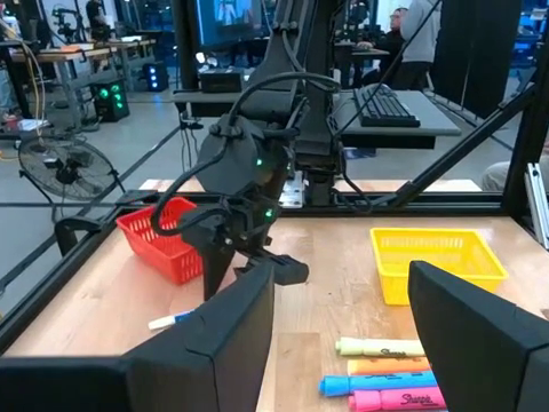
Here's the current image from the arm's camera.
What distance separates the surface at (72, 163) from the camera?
~240.0 cm.
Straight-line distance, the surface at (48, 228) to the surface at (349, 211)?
~233.6 cm.
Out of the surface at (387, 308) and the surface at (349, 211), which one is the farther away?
The surface at (349, 211).
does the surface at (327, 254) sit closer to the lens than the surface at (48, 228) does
Yes.
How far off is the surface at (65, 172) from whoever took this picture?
~235.4 cm.
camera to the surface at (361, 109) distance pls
~101.2 cm.
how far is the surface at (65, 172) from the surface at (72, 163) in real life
~7.9 cm.
